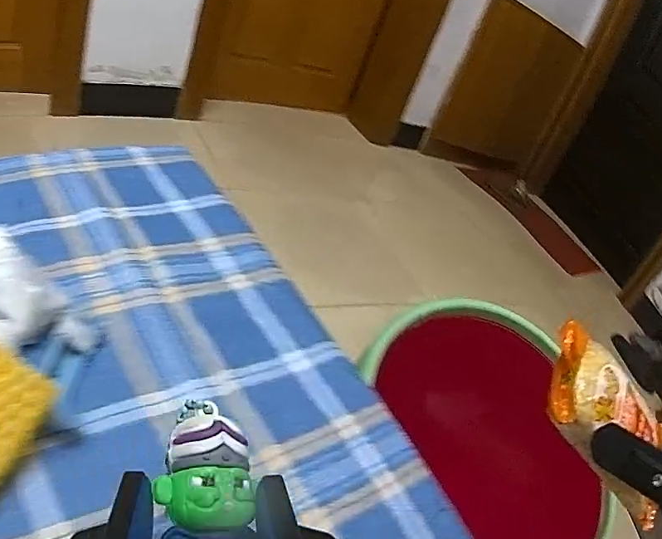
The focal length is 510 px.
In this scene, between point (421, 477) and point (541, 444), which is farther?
point (541, 444)

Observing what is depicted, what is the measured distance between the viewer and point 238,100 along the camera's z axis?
2095 millimetres

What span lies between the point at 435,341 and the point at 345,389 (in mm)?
176

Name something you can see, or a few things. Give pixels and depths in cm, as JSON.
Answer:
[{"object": "snack bag", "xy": [598, 390], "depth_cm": 19.4}, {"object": "bucket", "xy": [449, 306], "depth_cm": 41.3}]

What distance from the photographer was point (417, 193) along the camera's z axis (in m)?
2.000

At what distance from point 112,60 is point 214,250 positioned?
59.72 inches

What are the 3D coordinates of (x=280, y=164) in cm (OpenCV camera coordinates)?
(-16.4, -36.9, 175.7)

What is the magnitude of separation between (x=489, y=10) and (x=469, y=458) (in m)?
2.073

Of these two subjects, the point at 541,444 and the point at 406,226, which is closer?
the point at 541,444

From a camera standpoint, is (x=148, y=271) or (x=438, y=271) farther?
(x=438, y=271)

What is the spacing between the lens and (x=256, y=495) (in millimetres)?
107

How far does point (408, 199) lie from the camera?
193.0cm

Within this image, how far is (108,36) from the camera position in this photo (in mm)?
1449

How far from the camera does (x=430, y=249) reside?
1.686 m

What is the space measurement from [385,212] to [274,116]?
68.0cm

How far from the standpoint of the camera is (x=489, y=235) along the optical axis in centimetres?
200.2

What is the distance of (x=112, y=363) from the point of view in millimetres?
230

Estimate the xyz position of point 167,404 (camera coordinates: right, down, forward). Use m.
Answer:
(-0.076, 0.063, 0.225)
